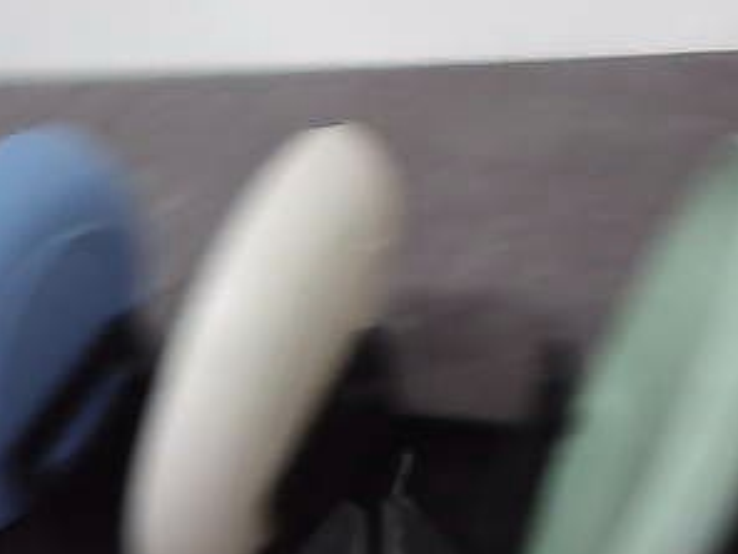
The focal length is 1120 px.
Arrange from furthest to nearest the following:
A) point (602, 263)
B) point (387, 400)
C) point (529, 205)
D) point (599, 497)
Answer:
1. point (529, 205)
2. point (602, 263)
3. point (387, 400)
4. point (599, 497)

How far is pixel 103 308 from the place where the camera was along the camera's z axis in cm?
55.1

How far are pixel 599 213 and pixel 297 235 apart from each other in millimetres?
305

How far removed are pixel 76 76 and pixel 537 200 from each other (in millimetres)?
538

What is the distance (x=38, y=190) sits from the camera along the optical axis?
48.0 cm

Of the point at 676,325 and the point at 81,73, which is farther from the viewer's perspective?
the point at 81,73

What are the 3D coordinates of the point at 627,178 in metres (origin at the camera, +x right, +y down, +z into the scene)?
(0.153, -0.058, 0.667)

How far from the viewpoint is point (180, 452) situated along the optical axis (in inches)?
14.89

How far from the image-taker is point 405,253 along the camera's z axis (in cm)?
66.9

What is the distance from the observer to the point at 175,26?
951mm

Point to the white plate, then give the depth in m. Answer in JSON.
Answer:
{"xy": [255, 350], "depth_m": 0.375}

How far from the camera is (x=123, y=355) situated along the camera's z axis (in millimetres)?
572

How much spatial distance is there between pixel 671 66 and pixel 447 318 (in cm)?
26.8

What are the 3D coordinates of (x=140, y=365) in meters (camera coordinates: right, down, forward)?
(-0.119, 0.046, 0.588)

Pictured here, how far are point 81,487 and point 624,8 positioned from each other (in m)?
0.479

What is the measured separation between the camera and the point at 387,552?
11.3 centimetres

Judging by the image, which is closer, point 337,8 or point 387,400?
point 387,400

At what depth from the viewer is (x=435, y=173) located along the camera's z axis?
0.729 metres
